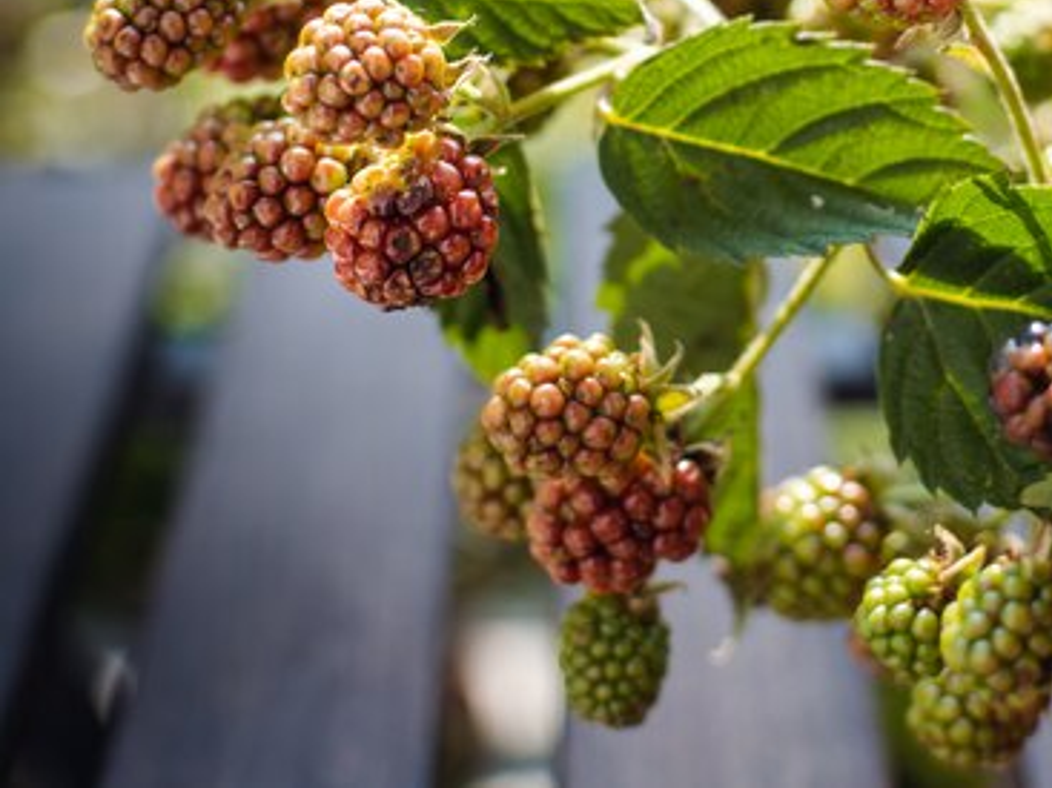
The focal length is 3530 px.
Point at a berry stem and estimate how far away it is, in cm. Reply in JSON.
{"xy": [755, 348], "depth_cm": 35.7}
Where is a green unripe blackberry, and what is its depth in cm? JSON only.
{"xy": [818, 545], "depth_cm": 37.0}
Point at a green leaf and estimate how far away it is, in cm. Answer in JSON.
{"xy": [778, 144], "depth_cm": 35.3}
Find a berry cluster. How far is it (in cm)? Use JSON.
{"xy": [328, 58], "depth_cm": 32.8}
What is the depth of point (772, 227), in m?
0.351
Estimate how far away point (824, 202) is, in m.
0.350
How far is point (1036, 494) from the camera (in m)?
0.340
